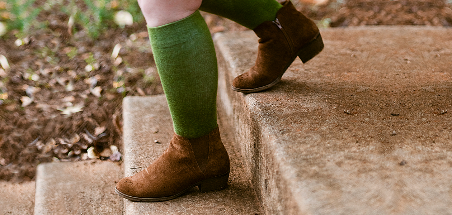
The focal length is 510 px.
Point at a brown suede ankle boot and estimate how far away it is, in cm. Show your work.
Location: (180, 171)
Edge pixels: (118, 194), (227, 152)
Size in the image = √((227 − 118)² + (194 − 152)²) = 117 px
Actual size ≈ 26.2 cm
Distance = focal length × actual size ÷ size in the image = 510 × 26.2 ÷ 117 = 114.2 cm
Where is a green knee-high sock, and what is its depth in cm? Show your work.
Location: (187, 74)
Edge pixels: (178, 20), (197, 136)
Size in the image = √((197 − 178)² + (136 − 20)²) = 118 px
Actual size ≈ 24.0 cm
Distance = focal length × actual size ÷ size in the image = 510 × 24.0 ÷ 118 = 103.7 cm
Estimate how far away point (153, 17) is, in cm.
102.0
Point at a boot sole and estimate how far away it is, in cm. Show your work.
Location: (201, 185)
Edge pixels: (118, 194), (227, 180)
Size in the image = √((227 − 118)² + (194 − 180)²) = 110 px
Actual size ≈ 25.5 cm
Distance = focal length × actual size ÷ size in the image = 510 × 25.5 ÷ 110 = 118.2 cm
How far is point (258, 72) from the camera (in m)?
1.29
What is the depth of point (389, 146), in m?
1.03
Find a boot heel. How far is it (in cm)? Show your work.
Location: (214, 183)
Edge pixels: (199, 189), (229, 177)
Size in the image = √((229 − 199)² + (189 − 177)²) = 32 px
Actual size ≈ 7.3 cm
Distance = focal length × actual size ÷ size in the image = 510 × 7.3 ÷ 32 = 116.3 cm
